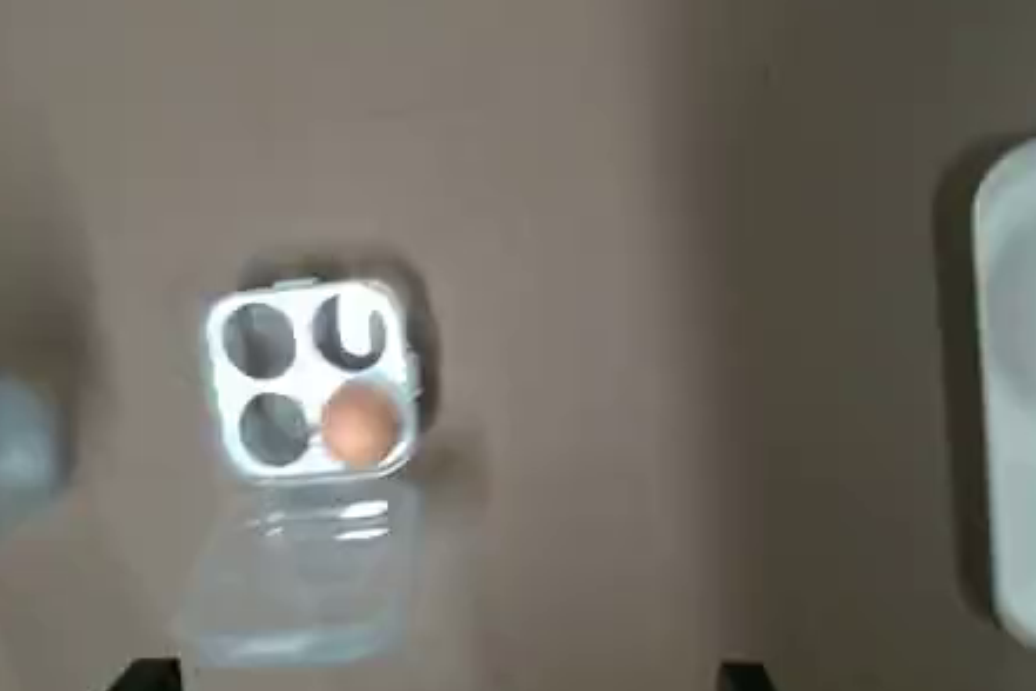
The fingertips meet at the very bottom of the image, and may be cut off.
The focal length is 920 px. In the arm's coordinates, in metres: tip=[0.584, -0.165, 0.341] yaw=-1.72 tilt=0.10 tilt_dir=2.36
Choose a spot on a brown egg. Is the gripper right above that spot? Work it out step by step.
Brown egg: pixel (362, 419)
Spot straight below the gripper: (535, 347)
Error right in the picture ≈ -0.082 m
Error up in the picture ≈ -0.027 m
Picture right, in the arm's axes = (cos(yaw), sin(yaw)) = (cos(-1.72), sin(-1.72)) = (-0.149, -0.989)
Picture up, in the arm's axes = (-sin(yaw), cos(yaw)) = (0.989, -0.149)
Move = error right × picture right + error up × picture up = -0.082 × (-0.149, -0.989) + (-0.027) × (0.989, -0.149) = (-0.014, 0.085) m
Goal = tip + move = (0.584, -0.165) + (-0.014, 0.085) = (0.570, -0.080) m
Length of the move = √((-0.014)² + 0.085²) = 0.086 m
Lined up (within 0.02 m)? 0.086 ≥ 0.02, so no
